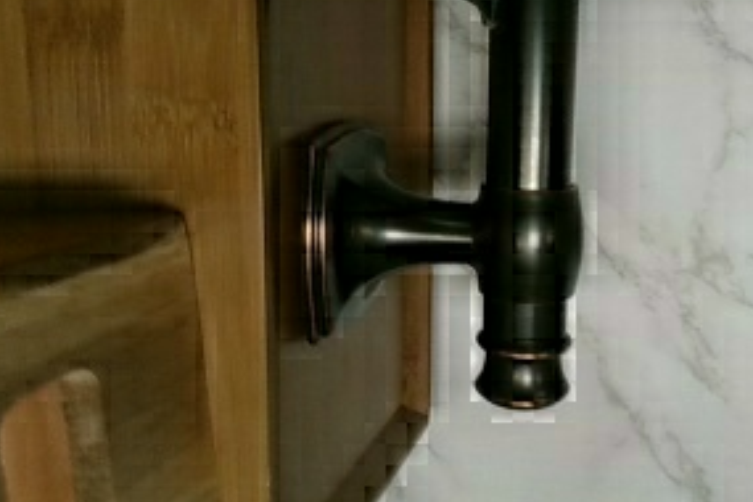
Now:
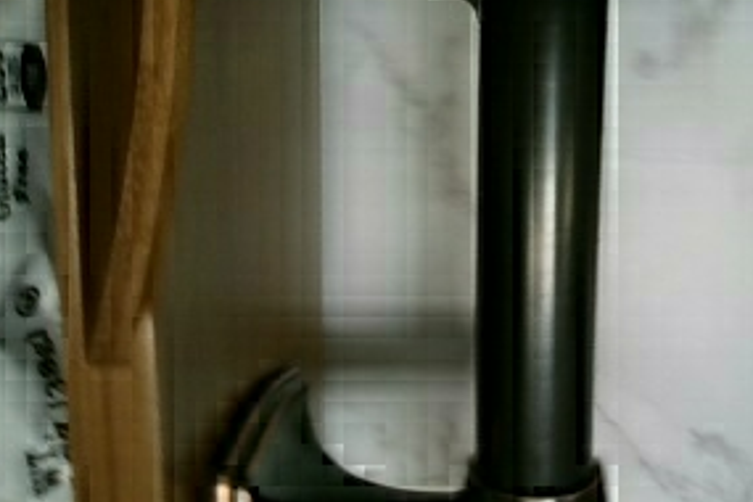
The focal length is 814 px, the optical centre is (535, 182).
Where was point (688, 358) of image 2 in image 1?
out of view
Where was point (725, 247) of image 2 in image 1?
out of view
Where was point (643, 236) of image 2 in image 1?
out of view
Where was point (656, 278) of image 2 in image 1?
out of view
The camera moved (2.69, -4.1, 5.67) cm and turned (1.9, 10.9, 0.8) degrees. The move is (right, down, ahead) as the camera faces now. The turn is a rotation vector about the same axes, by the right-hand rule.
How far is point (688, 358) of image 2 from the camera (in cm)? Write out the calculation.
Match in image 1: out of view, so can't triangulate
Depth by eye ≈ 22.3 cm
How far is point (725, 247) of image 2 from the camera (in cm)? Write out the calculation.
Match in image 1: out of view, so can't triangulate
Depth by eye ≈ 21.9 cm
